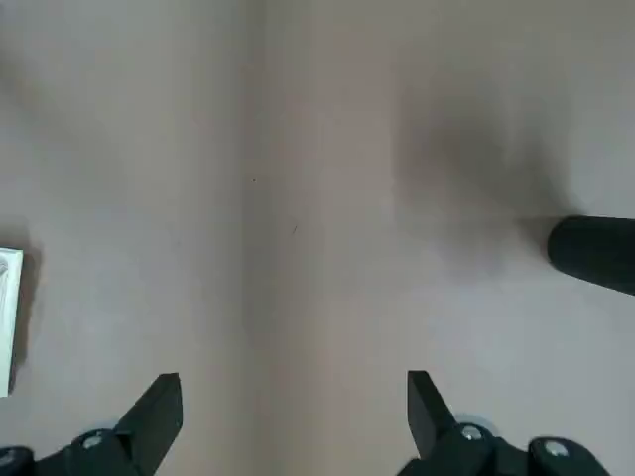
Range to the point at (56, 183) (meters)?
around 0.601 m
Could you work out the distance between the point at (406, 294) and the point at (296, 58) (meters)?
around 0.406 m
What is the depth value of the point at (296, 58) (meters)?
around 0.582 m
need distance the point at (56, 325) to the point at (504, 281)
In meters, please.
around 0.733 m
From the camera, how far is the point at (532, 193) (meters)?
around 0.602 m
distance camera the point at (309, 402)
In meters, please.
around 0.636 m
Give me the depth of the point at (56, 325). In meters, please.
around 0.623 m
